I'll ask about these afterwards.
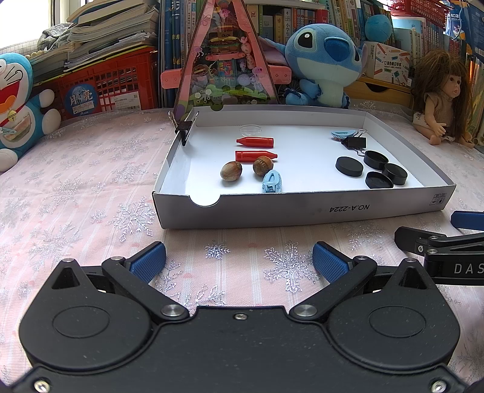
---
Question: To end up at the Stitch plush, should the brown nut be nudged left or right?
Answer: Right.

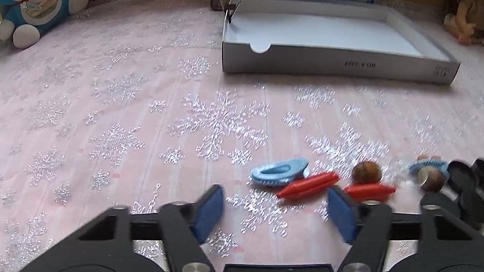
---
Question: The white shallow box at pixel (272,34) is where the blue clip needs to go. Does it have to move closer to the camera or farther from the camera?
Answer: Farther.

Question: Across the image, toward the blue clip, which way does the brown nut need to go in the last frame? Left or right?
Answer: Left.

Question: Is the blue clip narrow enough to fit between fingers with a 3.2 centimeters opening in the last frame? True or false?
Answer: True.

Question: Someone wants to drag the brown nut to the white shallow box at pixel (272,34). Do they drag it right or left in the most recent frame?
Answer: Left.

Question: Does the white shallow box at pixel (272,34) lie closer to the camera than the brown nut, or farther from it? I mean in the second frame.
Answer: Farther.

